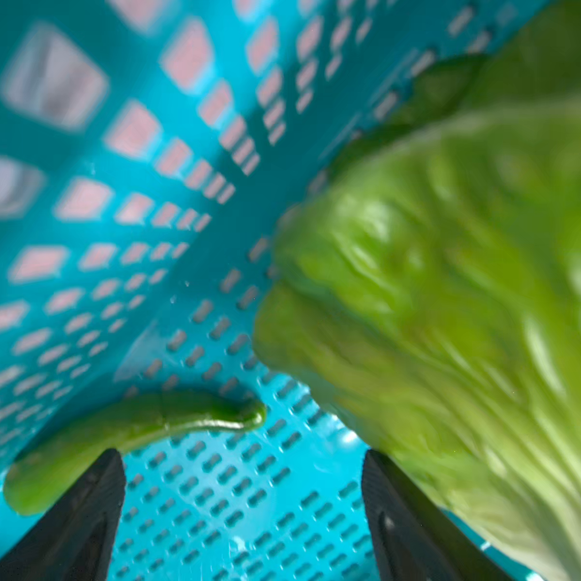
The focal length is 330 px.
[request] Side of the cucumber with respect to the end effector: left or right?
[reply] left
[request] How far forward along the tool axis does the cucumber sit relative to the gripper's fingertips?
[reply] about 2.9 centimetres
